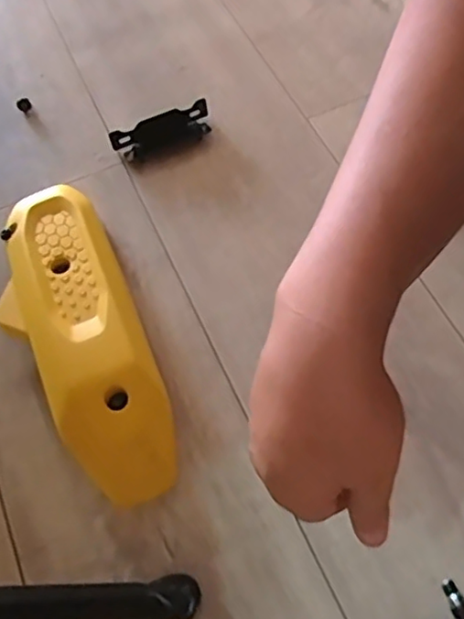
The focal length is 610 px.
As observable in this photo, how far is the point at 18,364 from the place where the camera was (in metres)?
0.538

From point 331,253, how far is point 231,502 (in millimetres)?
282

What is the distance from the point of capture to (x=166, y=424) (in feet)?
1.623

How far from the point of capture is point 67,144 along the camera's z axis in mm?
665

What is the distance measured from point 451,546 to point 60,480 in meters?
0.308

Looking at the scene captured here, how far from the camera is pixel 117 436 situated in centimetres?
48.3

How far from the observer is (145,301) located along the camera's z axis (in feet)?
1.866

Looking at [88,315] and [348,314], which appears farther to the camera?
[88,315]

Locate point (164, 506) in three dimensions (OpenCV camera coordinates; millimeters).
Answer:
(-52, 152, 487)

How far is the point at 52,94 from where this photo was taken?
70.5 centimetres

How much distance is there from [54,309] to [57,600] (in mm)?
226

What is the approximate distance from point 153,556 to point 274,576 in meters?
0.091

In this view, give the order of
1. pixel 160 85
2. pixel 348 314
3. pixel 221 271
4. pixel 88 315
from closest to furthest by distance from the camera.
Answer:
pixel 348 314 → pixel 88 315 → pixel 221 271 → pixel 160 85

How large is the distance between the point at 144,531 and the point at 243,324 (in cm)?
18.4

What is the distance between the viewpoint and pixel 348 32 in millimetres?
733

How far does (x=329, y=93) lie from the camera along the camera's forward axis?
678 millimetres

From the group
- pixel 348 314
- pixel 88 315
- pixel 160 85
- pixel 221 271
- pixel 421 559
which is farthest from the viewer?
pixel 160 85

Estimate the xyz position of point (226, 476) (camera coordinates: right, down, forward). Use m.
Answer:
(-0.004, 0.131, 0.492)

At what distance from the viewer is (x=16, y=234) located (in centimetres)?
57.4

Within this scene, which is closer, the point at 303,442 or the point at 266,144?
the point at 303,442

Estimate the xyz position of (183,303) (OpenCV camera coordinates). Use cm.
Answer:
(-4.4, -0.6, 56.0)

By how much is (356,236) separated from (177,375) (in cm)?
29.8

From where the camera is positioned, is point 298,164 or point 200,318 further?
point 298,164
